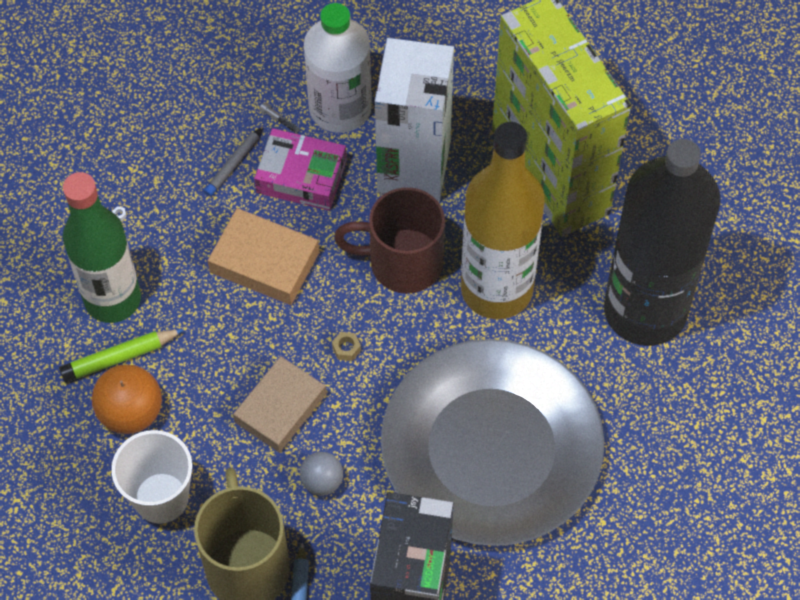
Q: I'm wondering how far the spot at (329, 475) is from the marker @ (232, 162).
A: roughly 0.39 m
Q: I'm wondering how far the bottle @ (661, 246) is from the spot at (378, 556).
A: roughly 0.39 m
Q: I'm wondering how far the spot at (160, 378) is from the mug @ (402, 240).
A: roughly 0.29 m
Q: I'm wondering how far the spot at (596, 451) is from the spot at (752, 263).
A: roughly 0.28 m
Q: I'm wondering how far the spot at (227, 245) is from the spot at (139, 501).
A: roughly 0.31 m
Q: Find the distance between the bottle @ (661, 246) and the camera.
A: roughly 1.82 m
Q: Depth to the mug @ (402, 240), please.
A: roughly 2.06 m
Q: distance camera the spot at (378, 556)
A: roughly 1.73 m
